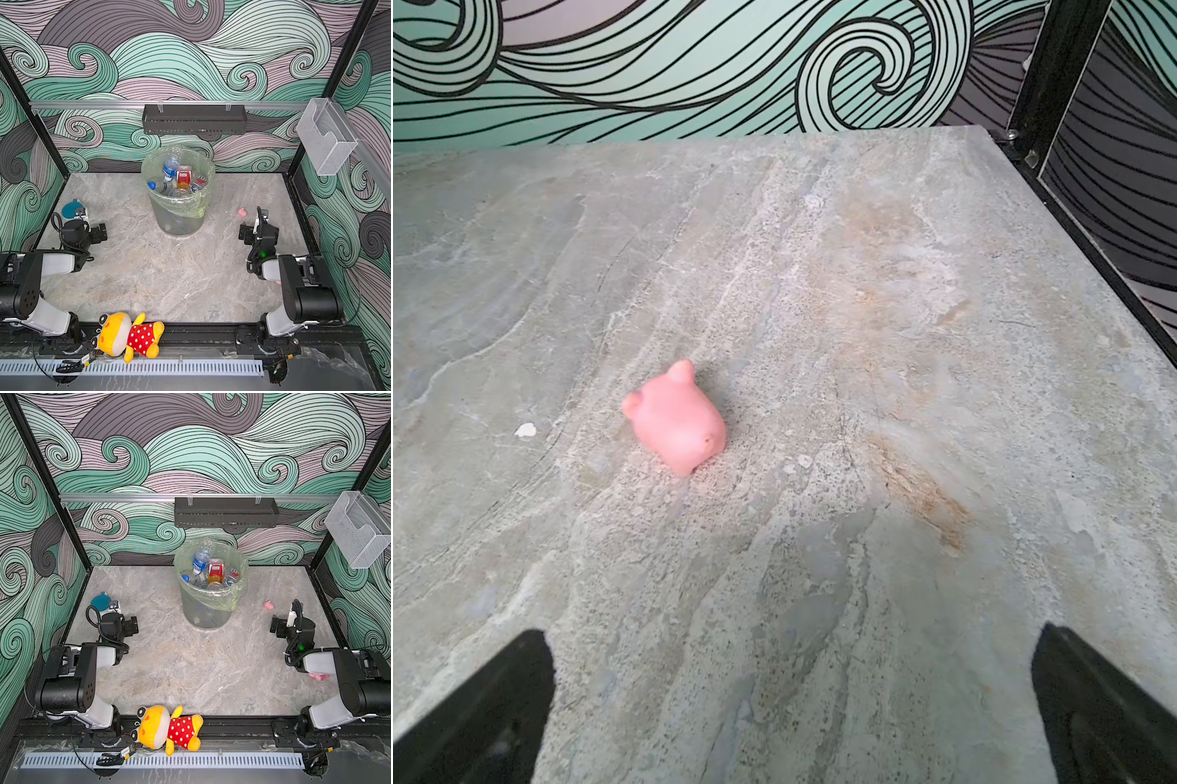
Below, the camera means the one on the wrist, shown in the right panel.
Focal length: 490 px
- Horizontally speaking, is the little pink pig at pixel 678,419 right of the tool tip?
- No
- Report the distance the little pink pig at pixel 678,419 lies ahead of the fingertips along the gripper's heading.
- Roughly 102 mm.
